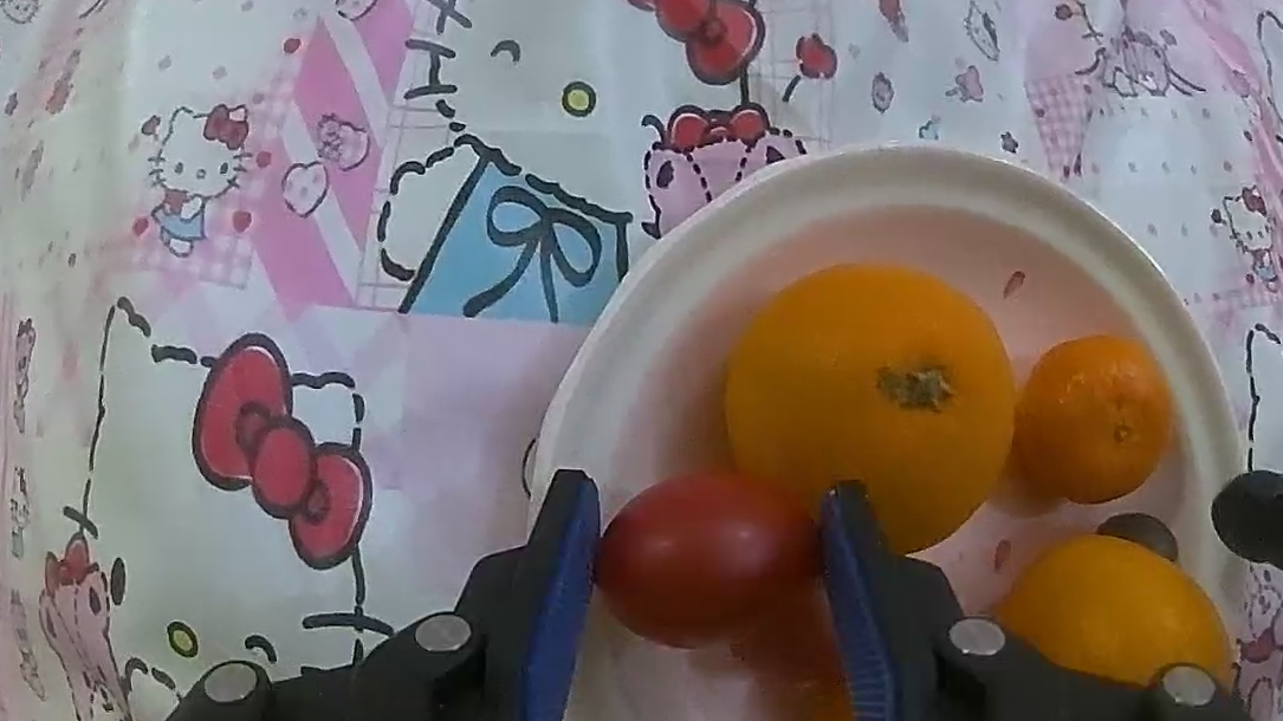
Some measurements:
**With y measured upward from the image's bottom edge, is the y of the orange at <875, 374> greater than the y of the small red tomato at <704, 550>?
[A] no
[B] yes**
[B]

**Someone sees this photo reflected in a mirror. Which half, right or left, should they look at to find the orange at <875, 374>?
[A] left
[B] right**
[A]

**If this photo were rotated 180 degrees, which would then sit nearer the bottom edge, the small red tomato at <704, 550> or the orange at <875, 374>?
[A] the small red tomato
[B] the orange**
[B]

